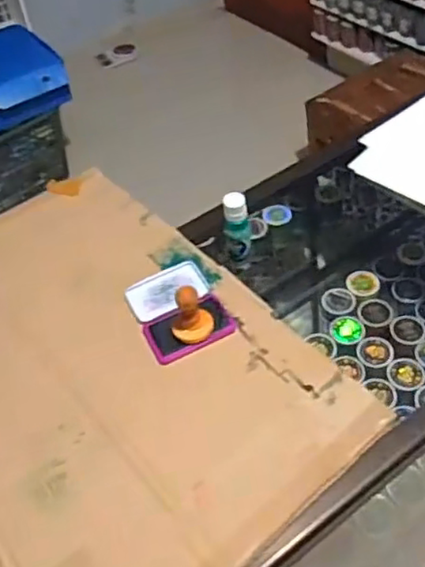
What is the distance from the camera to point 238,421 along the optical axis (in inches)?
27.66

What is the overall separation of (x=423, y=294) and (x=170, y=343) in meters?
0.51

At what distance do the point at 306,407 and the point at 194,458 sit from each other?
0.13 meters

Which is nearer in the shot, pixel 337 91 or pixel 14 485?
pixel 14 485

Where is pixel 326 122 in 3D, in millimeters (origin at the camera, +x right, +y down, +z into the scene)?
(363, -511, 1963)

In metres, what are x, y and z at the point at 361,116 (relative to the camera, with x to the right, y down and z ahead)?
(0.456, -0.510, 1.883)

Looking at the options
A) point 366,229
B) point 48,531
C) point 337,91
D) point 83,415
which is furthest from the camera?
point 337,91

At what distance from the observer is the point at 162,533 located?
2.083 ft

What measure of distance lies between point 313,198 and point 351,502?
0.73m

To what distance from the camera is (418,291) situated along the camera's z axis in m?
1.07

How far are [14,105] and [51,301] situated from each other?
5.024 ft

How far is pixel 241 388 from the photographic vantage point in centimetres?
72.8

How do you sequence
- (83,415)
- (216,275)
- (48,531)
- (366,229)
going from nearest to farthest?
(48,531) < (83,415) < (216,275) < (366,229)

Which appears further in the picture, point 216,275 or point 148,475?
point 216,275

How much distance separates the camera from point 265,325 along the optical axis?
78.2 cm

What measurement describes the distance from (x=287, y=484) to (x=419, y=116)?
0.62 m

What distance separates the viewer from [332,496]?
0.64 meters

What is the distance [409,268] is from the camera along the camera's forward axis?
1.11 metres

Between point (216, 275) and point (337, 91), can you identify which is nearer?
point (216, 275)

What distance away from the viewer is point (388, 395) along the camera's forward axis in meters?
0.95

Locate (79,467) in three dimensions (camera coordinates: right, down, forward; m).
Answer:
(-0.139, 0.192, 0.693)

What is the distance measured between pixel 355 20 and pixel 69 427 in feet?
7.29

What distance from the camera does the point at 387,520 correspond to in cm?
85.3
